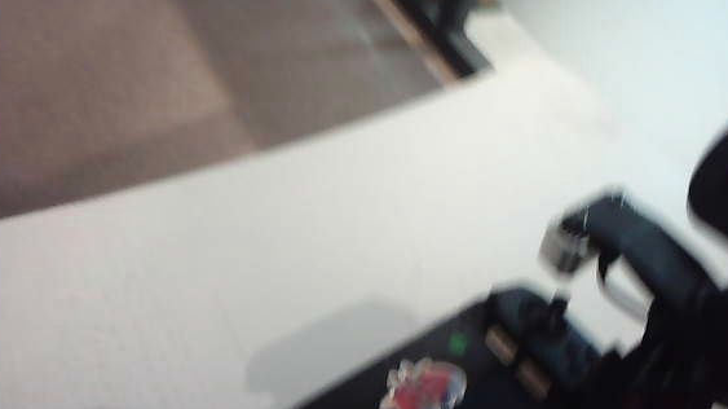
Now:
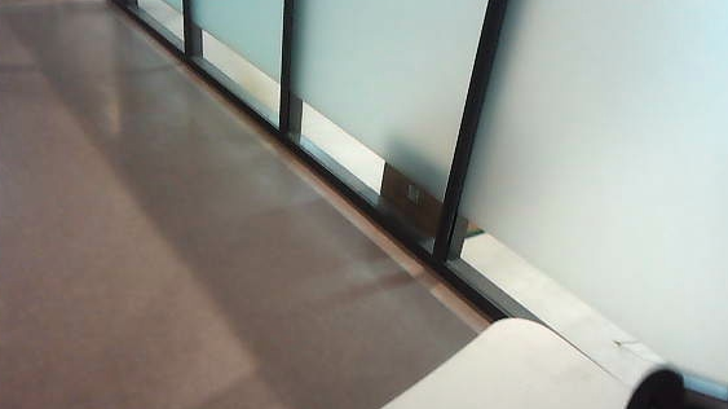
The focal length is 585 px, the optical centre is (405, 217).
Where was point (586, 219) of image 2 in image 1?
[616, 1]
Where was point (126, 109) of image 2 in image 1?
out of view
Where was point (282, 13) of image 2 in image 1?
out of view
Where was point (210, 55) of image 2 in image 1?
out of view
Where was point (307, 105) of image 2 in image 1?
out of view
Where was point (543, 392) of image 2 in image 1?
[553, 136]
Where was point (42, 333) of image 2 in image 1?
out of view
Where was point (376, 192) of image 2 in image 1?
out of view
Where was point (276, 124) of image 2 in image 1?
out of view
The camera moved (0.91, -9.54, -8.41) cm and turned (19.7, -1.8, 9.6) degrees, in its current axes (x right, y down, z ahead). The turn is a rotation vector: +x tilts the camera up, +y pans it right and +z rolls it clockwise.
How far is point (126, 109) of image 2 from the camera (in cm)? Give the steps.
Match in image 1: out of view, so can't triangulate
Depth ~ 276.6 cm
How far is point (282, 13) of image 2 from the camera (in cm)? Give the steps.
Match in image 1: out of view, so can't triangulate
Depth ~ 249.8 cm
